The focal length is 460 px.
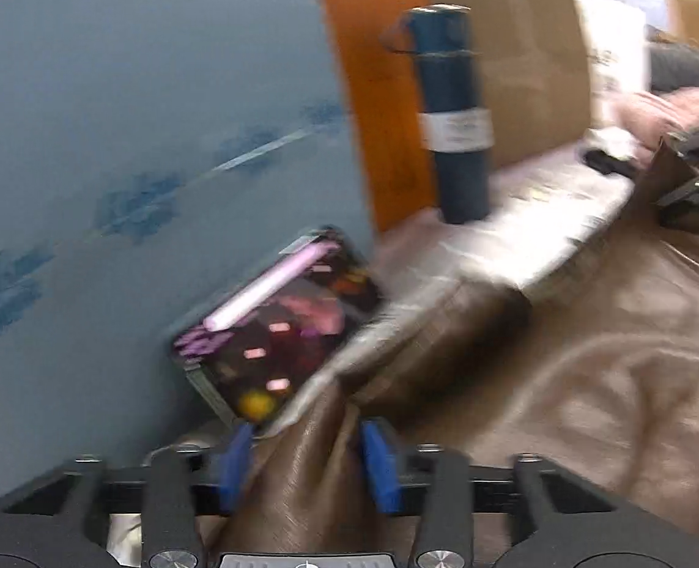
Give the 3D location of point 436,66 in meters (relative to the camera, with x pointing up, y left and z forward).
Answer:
(0.205, -0.085, 0.389)

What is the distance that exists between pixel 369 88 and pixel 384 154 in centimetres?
7.2

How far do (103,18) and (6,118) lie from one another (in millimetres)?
74

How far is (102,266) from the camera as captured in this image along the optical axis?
0.20 m

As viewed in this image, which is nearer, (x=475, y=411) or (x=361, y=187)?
(x=475, y=411)

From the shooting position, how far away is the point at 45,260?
169mm

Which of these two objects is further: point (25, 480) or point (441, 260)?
point (441, 260)

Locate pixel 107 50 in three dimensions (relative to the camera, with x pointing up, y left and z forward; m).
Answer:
(0.120, 0.117, 0.182)

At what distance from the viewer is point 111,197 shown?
19.6 cm

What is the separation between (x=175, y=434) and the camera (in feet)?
0.77

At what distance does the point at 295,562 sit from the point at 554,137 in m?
0.74

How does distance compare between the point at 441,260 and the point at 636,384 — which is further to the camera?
the point at 441,260

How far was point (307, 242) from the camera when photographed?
314 millimetres

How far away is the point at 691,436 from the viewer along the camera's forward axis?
153 millimetres

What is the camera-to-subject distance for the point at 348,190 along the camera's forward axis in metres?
0.37

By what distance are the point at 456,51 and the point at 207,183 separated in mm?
279

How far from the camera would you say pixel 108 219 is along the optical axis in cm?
19.6
